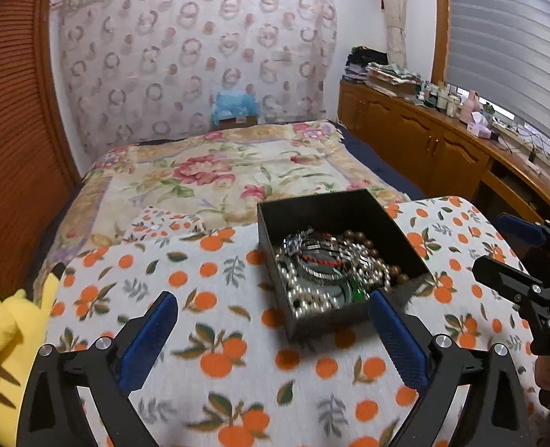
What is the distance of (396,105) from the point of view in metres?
1.373

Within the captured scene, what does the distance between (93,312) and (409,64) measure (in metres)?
2.362

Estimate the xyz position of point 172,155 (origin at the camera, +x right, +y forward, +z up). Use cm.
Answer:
(-52.1, 110.6, 35.0)

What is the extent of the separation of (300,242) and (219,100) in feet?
6.180

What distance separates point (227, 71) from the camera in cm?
161.5

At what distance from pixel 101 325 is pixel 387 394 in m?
0.281

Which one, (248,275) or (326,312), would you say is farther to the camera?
(248,275)

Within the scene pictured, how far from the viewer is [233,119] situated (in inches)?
67.33

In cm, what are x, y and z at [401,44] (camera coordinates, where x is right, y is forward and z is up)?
(106.7, 136.3, 150.8)

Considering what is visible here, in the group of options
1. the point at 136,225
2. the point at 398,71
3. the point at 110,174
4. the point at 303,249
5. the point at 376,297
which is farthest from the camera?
the point at 398,71

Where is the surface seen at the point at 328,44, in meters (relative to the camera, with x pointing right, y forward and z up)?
(0.462, 1.600, 1.547)

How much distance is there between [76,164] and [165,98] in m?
1.030

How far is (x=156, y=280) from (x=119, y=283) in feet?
0.162

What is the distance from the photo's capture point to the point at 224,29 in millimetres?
1361

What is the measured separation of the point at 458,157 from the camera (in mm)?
1008

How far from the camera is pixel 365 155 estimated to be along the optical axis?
111.8 centimetres

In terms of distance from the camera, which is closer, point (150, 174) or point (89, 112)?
point (150, 174)

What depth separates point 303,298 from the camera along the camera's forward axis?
0.195 meters

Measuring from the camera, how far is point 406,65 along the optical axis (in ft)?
4.907

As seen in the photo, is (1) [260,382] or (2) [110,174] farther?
(2) [110,174]

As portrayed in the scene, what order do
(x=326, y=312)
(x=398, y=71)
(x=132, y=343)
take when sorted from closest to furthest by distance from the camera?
(x=132, y=343) < (x=326, y=312) < (x=398, y=71)

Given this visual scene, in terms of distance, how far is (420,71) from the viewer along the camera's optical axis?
1.395 meters

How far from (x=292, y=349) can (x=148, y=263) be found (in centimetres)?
18.3
